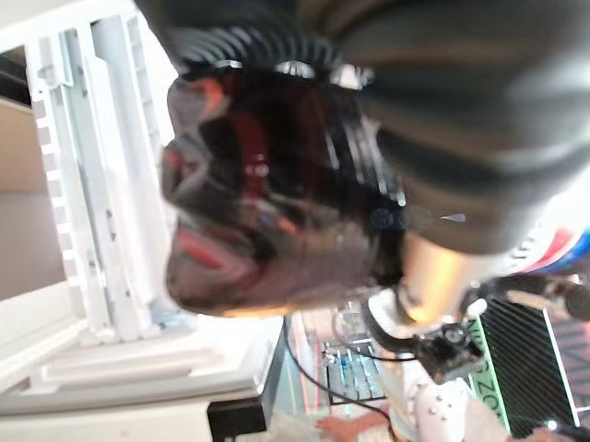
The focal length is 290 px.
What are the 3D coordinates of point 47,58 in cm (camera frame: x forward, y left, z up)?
(28.4, 25.0, 17.7)

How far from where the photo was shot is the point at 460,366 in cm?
21.3

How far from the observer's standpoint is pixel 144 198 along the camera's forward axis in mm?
289

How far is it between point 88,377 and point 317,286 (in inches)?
10.63

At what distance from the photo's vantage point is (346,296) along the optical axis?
0.349 ft

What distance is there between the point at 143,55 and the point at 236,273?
318 millimetres

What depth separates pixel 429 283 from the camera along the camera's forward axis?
0.295 feet

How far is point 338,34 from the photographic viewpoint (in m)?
0.059

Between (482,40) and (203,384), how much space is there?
0.241 meters

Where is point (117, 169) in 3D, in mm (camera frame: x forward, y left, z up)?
(293, 184, 68)

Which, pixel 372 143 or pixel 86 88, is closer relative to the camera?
pixel 372 143

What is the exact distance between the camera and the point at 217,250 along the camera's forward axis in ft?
0.283

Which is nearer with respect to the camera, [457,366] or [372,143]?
[372,143]

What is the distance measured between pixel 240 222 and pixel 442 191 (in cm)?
5.3

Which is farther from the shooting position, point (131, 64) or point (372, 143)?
point (131, 64)

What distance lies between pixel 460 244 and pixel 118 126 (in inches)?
13.47

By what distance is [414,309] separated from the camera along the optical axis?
3.99 inches

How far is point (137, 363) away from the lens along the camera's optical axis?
248 mm

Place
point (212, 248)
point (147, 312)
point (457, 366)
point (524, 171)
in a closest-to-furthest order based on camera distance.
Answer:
point (524, 171) → point (212, 248) → point (457, 366) → point (147, 312)

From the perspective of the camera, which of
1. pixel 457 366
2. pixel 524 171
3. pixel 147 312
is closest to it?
pixel 524 171

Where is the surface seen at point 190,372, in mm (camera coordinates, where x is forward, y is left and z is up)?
(235, 89, -110)

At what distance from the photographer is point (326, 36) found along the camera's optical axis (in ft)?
0.206

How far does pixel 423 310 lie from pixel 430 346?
0.151m
